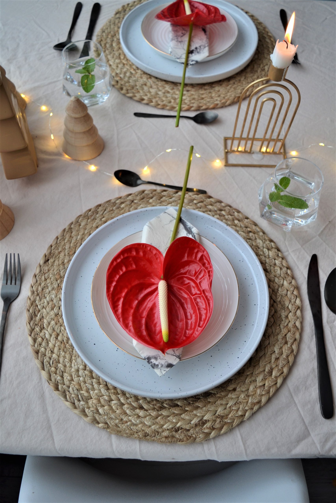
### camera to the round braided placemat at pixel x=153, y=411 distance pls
approx. 605 mm

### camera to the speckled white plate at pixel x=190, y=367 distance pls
approx. 608 mm

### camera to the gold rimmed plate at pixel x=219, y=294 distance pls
approx. 643 mm

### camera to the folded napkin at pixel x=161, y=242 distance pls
approx. 667 mm

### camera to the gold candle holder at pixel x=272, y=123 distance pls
approx. 852 mm

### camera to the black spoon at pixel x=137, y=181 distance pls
approx. 780 mm

